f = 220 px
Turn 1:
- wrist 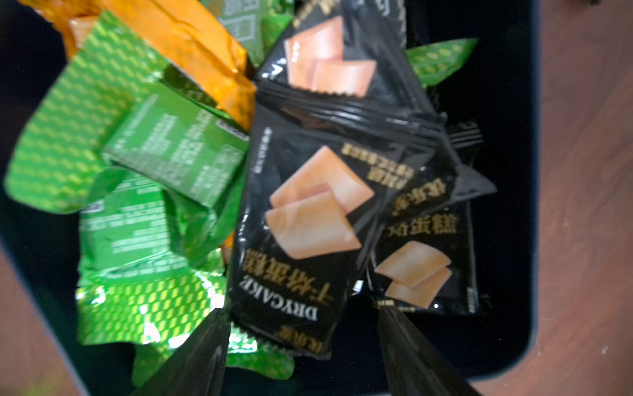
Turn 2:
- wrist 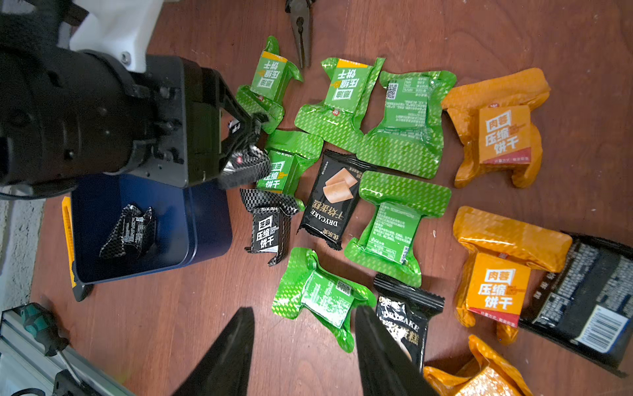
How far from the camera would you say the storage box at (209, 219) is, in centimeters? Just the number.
23.0
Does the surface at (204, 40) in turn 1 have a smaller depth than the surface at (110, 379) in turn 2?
Yes.
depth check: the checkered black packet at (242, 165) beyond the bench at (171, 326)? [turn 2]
No.
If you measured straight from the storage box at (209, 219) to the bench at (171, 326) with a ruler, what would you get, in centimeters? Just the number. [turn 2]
16.7
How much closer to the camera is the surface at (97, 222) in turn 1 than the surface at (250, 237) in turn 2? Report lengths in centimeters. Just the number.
15.8
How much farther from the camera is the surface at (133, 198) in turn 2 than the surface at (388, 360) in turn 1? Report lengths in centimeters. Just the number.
22.4
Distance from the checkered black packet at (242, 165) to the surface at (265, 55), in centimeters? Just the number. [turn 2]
11.1
